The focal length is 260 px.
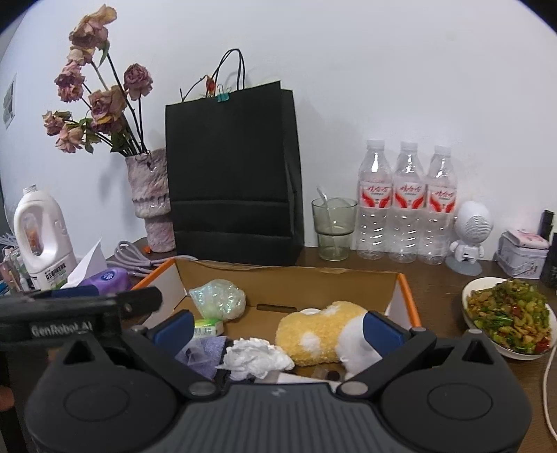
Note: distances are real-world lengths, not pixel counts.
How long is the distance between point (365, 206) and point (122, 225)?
0.76 metres

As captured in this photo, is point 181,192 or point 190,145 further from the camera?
point 181,192

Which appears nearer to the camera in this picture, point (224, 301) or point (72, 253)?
point (224, 301)

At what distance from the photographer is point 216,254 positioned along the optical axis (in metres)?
0.51

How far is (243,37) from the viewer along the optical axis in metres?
0.41

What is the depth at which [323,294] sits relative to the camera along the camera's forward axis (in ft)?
1.09

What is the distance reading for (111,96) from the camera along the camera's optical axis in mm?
352

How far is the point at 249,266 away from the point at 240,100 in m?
0.28

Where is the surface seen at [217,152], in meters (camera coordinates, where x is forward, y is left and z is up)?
(0.434, 0.112, 0.178)

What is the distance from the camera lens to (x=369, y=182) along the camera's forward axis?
0.43 meters

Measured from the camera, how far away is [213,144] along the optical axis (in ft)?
1.41

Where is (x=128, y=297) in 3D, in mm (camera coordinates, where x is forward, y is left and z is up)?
(144, 97, -29)

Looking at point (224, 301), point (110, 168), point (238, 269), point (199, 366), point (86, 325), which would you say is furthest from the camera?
point (110, 168)

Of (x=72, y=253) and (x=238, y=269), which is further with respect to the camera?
(x=72, y=253)

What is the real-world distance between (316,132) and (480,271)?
429 mm

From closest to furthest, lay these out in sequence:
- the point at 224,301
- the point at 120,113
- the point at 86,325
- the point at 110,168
the point at 86,325
the point at 224,301
the point at 120,113
the point at 110,168

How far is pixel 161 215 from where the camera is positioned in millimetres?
551

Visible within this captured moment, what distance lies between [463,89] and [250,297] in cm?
54.4

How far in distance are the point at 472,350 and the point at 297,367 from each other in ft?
0.67

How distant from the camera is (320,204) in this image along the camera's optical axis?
0.51 m

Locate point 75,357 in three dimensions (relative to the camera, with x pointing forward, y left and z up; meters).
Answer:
(0.061, 0.069, -0.036)

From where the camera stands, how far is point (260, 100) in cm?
37.2

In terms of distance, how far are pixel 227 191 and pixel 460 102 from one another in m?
0.48
